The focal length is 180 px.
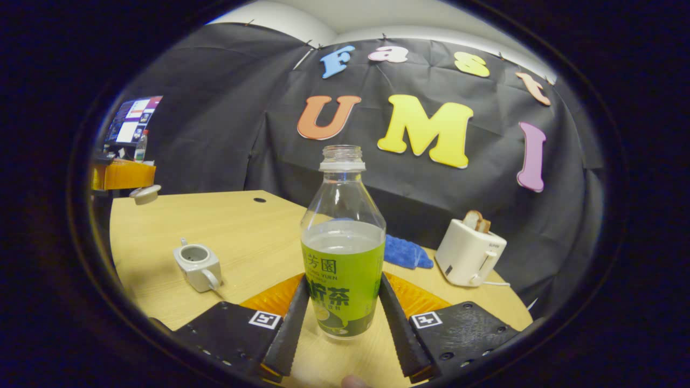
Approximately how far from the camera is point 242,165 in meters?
0.89

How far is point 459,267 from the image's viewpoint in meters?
0.33

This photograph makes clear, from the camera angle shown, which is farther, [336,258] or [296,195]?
[296,195]

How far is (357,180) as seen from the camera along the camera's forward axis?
112mm

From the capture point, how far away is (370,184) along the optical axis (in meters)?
0.65

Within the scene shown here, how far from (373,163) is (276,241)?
0.47 m

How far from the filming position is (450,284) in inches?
13.21

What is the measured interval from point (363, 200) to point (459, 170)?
56.9 cm

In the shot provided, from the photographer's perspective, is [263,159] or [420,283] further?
[263,159]

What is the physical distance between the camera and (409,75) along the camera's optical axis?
596mm

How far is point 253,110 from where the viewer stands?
0.81 metres

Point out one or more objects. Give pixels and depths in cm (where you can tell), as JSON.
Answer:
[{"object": "lid", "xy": [144, 194]}, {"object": "bench", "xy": [242, 237], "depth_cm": 36.1}, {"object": "open teapot", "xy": [197, 265]}, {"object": "water bottle", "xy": [343, 253]}]

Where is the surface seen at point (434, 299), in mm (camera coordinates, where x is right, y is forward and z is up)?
(56, 81, -73)

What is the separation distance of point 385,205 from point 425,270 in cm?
30.6

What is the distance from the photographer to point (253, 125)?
864 mm

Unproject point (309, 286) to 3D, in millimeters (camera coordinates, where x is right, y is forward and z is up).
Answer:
(-29, 114, -76)

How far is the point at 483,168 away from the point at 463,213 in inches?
7.74

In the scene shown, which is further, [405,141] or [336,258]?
[405,141]
